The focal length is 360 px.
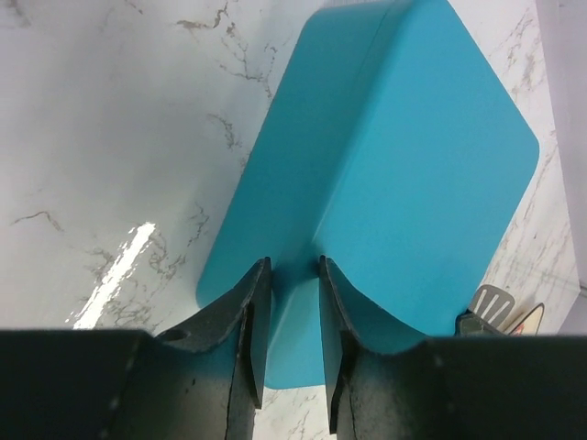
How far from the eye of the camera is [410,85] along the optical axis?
14.9cm

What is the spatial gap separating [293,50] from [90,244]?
134 mm

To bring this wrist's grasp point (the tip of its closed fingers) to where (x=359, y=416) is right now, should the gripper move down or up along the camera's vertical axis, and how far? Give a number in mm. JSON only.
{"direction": "down", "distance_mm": 19}

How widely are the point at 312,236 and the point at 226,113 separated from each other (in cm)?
7.6

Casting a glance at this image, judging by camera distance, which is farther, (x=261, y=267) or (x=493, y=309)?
(x=493, y=309)

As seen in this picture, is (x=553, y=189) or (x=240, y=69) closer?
(x=240, y=69)

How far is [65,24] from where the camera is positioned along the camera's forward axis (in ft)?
0.410

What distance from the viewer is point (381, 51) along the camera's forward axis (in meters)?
0.141

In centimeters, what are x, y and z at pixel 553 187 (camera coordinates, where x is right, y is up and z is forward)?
(35.8, 4.8, 49.9)

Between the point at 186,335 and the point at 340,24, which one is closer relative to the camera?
the point at 186,335

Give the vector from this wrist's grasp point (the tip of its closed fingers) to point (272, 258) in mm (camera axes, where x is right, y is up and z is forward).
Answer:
(-9, 2, 6)

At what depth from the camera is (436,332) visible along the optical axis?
0.796 feet

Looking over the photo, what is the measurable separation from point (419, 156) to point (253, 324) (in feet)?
0.376

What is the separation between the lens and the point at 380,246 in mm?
170

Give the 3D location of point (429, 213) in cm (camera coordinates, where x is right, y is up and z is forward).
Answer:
(6.8, 0.4, 18.7)

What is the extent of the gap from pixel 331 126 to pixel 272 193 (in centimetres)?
4.1

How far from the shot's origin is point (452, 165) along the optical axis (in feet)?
0.611

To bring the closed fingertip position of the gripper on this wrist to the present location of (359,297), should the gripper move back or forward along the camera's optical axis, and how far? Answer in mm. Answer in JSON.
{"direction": "back", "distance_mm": 49}

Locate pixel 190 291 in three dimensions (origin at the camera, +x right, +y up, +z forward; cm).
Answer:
(-5.8, -3.7, 19.2)

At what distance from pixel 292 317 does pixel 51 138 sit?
115 mm

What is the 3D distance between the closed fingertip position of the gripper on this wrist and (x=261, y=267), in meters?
0.023

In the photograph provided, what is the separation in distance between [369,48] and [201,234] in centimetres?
11.7

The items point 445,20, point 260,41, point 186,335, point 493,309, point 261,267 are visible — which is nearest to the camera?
point 186,335

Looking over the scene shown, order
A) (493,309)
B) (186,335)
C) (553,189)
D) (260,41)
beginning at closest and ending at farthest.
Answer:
(186,335), (260,41), (493,309), (553,189)

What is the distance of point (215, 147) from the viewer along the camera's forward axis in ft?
0.572

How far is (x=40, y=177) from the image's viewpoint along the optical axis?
13.5cm

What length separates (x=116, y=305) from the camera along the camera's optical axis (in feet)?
0.554
